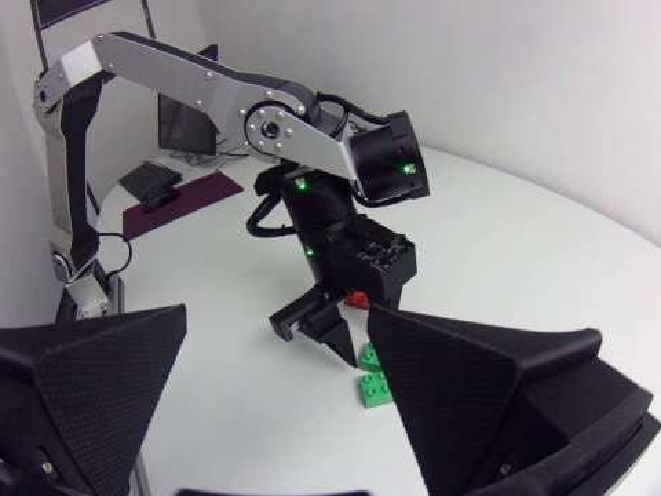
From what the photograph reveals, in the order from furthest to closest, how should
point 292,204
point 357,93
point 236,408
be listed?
point 357,93, point 236,408, point 292,204

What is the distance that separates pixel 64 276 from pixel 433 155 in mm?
894

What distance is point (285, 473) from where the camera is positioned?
0.784 ft

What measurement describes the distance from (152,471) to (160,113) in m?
1.45

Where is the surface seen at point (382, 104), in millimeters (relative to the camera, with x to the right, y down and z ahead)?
(185, -472, 960)

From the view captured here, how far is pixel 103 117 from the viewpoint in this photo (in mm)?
2106

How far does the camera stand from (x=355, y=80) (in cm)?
100.6

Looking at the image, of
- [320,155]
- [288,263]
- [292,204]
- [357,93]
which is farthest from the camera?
[357,93]

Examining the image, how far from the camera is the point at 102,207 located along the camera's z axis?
0.92m

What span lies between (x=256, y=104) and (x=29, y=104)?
10.353 ft

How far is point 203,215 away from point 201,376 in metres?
0.47

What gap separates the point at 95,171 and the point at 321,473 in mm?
3111

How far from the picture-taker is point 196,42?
6.906 ft

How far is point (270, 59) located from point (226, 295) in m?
1.44

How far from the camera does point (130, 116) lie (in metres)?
2.24

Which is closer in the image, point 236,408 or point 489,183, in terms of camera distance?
point 236,408

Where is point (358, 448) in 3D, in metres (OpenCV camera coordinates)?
(0.034, 0.191, 0.256)

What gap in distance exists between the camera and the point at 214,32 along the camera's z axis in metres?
1.89

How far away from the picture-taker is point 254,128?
0.20 m

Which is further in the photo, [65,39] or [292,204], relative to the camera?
[65,39]

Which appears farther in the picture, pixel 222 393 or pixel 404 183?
pixel 222 393

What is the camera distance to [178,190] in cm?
85.6

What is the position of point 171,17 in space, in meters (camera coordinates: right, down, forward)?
(-1.278, -1.982, 1.882)
